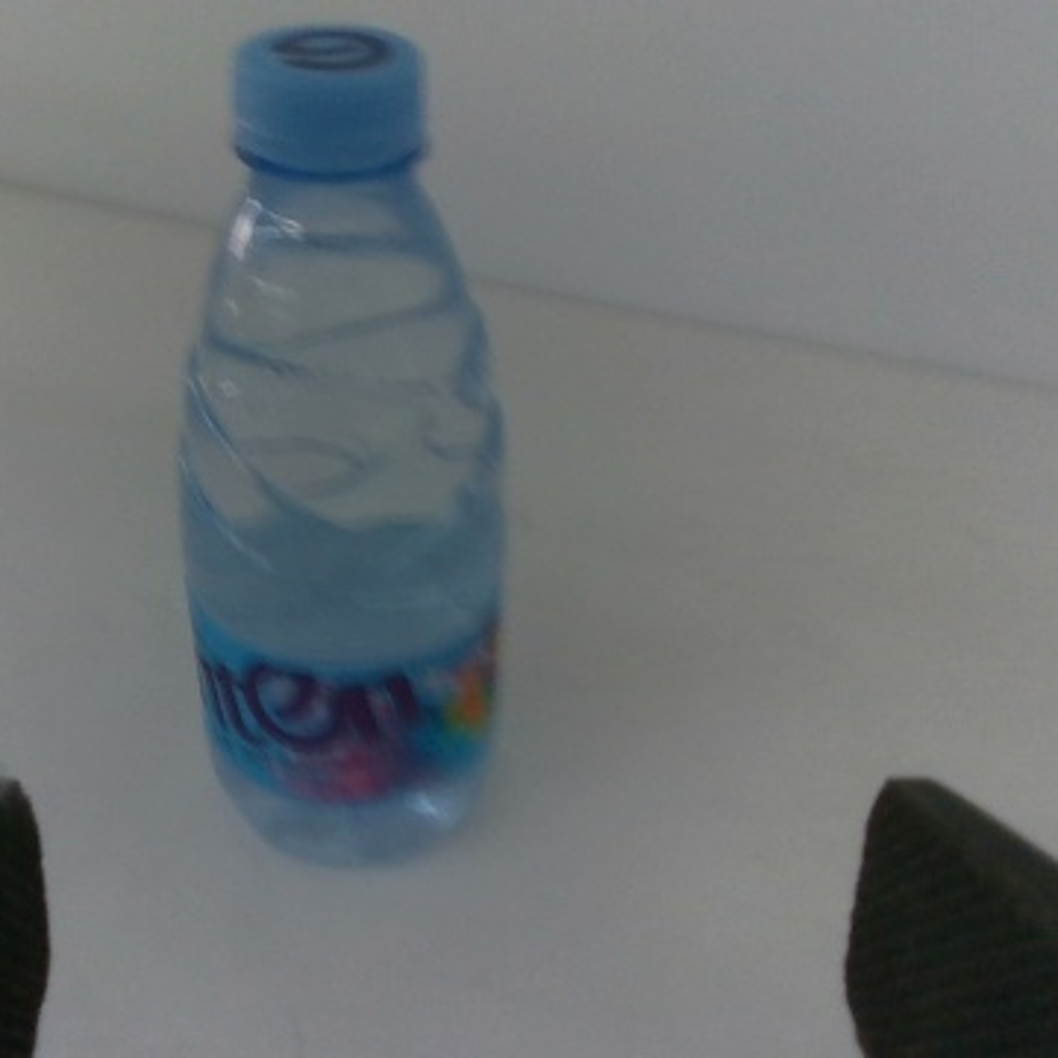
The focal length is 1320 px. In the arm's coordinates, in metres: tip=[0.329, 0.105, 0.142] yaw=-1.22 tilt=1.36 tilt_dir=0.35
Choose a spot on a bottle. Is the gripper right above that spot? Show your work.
Bottle: at (342, 468)
Where the gripper would land: below the picture
Error right in the picture ≈ -0.013 m
Error up in the picture ≈ 0.124 m
Picture right, in the arm's axes = (cos(yaw), sin(yaw)) = (cos(-1.22), sin(-1.22)) = (0.344, -0.939)
Picture up, in the arm's axes = (-sin(yaw), cos(yaw)) = (0.939, 0.344)
Move = error right × picture right + error up × picture up = -0.013 × (0.344, -0.939) + 0.124 × (0.939, 0.344) = (0.112, 0.055) m
Target = tip + move = (0.329, 0.105) + (0.112, 0.055) = (0.441, 0.160) m
Length of the move = √(0.112² + 0.055²) = 0.125 m
Lined up (within 0.02 m)? 0.125 ≥ 0.02, so no
